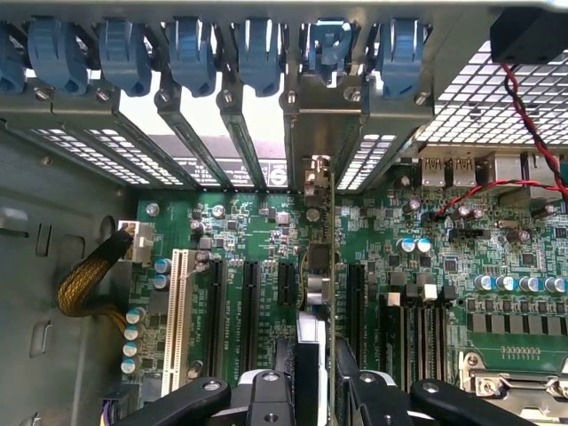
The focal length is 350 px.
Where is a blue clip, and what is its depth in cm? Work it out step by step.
Location: (56, 55)
Edge pixels: (33, 66), (79, 49)
Span in the image = sqrt((79 - 33)**2 + (66 - 49)**2) = 49 px
True span ~ 1.4 cm
Distance = focal length * true span / span in the image = 350 * 1.4 / 49 = 10.0 cm
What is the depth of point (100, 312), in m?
0.185
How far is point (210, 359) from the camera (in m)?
0.203
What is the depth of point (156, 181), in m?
0.203
